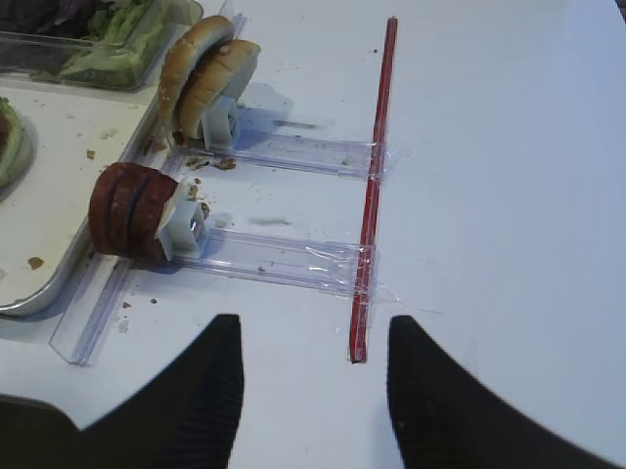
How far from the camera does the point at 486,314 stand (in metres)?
0.32

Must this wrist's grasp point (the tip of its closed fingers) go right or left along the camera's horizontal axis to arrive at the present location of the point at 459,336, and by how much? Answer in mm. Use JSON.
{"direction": "right", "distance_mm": 93}

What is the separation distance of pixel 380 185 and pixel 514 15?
12.34 inches

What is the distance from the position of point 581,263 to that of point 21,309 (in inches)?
14.84

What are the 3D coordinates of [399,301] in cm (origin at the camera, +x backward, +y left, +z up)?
(-32.5, -5.7, -5.6)

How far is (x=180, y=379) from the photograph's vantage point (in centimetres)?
8.7

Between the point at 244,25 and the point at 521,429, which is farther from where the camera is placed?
the point at 244,25

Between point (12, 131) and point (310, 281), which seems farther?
point (12, 131)

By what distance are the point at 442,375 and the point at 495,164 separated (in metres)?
0.35

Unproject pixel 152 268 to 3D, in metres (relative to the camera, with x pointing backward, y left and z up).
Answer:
(-0.336, 0.115, -0.034)

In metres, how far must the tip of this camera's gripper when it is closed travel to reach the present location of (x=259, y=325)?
0.20

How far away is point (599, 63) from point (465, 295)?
1.086 ft

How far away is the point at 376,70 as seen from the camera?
18.94 inches

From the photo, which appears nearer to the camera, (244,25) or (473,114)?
(473,114)

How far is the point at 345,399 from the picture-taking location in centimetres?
7.9

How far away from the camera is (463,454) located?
71 mm

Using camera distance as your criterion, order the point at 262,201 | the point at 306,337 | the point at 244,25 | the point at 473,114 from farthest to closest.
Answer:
the point at 244,25, the point at 473,114, the point at 262,201, the point at 306,337

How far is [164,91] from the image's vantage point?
13.45 inches

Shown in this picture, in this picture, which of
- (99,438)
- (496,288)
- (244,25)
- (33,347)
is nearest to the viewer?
(99,438)

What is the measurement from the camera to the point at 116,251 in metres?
0.30

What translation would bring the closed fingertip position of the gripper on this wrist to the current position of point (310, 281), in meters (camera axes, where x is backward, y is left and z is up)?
(-0.210, 0.003, -0.018)

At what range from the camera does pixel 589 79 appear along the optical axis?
0.48 m

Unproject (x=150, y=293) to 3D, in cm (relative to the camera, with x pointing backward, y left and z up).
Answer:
(-32.4, 11.2, -5.0)

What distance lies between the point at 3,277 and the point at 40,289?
0.169 ft

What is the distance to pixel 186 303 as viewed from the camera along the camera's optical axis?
1.051ft

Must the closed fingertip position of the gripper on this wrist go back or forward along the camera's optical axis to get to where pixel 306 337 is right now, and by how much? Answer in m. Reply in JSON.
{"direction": "back", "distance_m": 0.021}

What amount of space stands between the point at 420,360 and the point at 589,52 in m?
0.54
